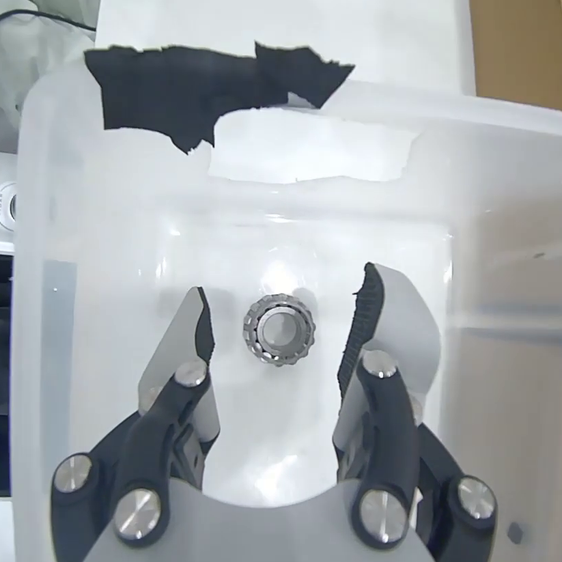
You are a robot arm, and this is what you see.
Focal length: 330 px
### I'd like to know the width of the toothed metal bearing at [281, 330]. (in mm) Roughly is fine.
roughly 37 millimeters

